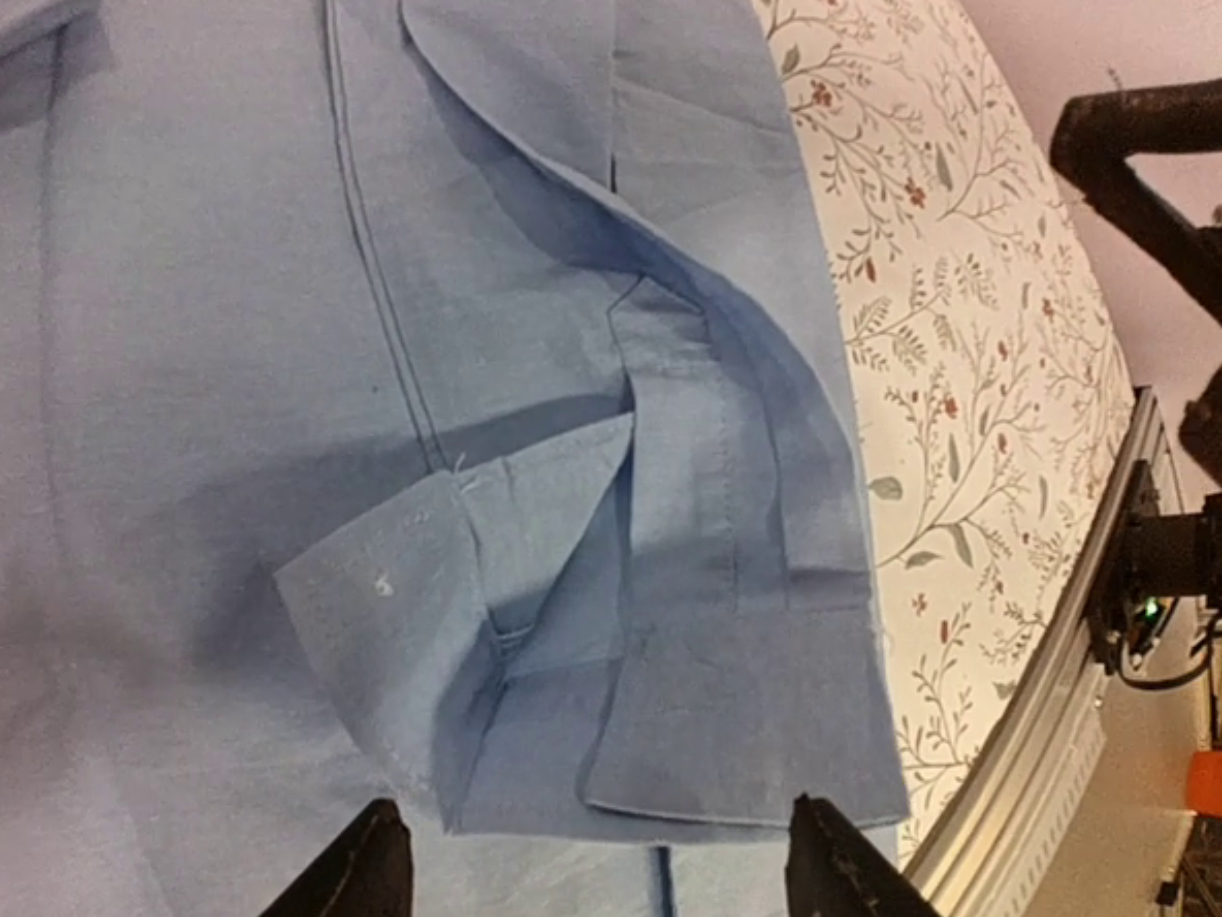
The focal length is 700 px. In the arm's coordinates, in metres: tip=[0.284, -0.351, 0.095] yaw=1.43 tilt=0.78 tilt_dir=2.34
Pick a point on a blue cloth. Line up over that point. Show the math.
Blue cloth: at (601, 630)
Spot straight below the gripper: (454, 745)
Offset right in the picture ≈ 0.040 m
Offset up in the picture ≈ 0.025 m
Picture right, in the arm's axes = (cos(yaw), sin(yaw)) = (cos(1.43), sin(1.43)) = (0.140, 0.990)
Picture up, in the arm's axes = (-sin(yaw), cos(yaw)) = (-0.990, 0.140)
Move = offset right · picture right + offset up · picture up = 0.040 · (0.140, 0.990) + 0.025 · (-0.990, 0.140) = (-0.019, 0.043) m
New position = tip + move = (0.284, -0.351) + (-0.019, 0.043) = (0.265, -0.308) m
Length of the move = √((-0.019)² + 0.043²) = 0.047 m
Lined up before moving (within 0.02 m)? 0.047 ≥ 0.02, so no
